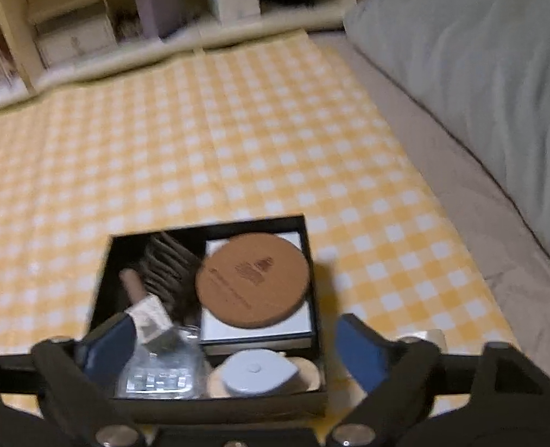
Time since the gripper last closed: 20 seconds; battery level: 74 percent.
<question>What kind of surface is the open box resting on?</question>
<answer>It is resting on a surface covered with a yellow and white checked cloth.</answer>
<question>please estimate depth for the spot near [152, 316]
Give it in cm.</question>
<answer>32.1 cm.</answer>
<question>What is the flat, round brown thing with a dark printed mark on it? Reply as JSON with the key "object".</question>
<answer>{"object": "coaster"}</answer>
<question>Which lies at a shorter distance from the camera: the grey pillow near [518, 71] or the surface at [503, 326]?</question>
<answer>The surface at [503, 326].</answer>
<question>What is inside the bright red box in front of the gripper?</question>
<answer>The box is black, not red.</answer>
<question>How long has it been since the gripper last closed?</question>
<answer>It has been 20 seconds since the gripper last closed.</answer>
